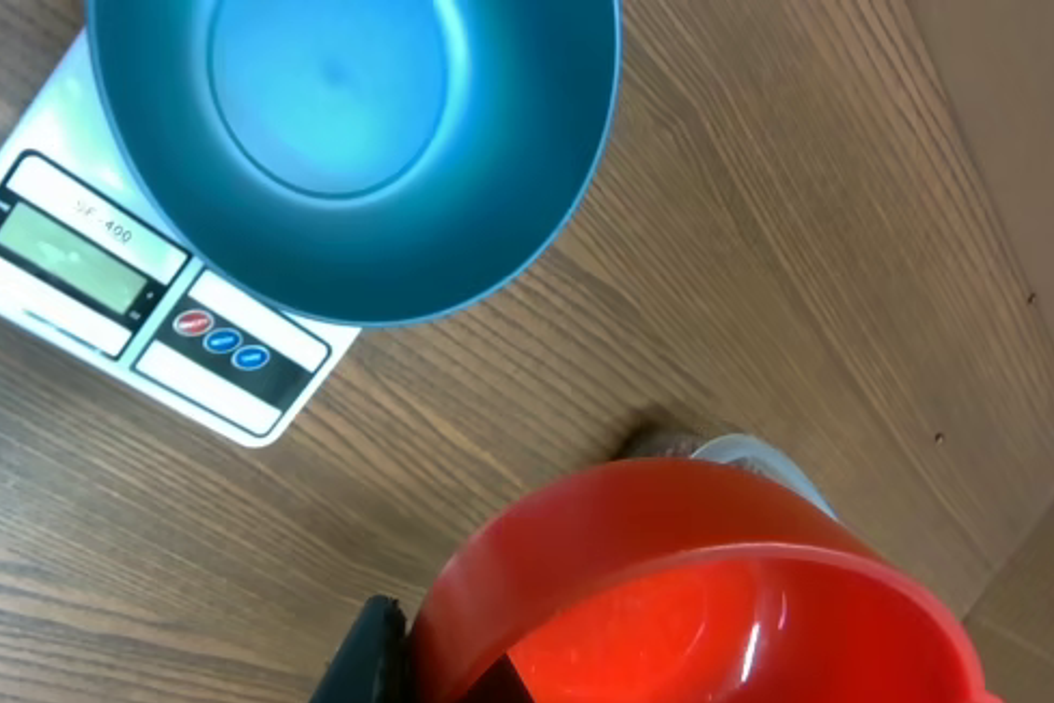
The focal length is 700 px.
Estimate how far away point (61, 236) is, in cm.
26.3
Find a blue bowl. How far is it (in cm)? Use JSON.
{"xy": [363, 136], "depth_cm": 28.1}
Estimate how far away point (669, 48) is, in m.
0.366
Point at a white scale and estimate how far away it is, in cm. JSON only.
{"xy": [61, 255], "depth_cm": 26.6}
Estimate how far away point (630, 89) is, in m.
0.364
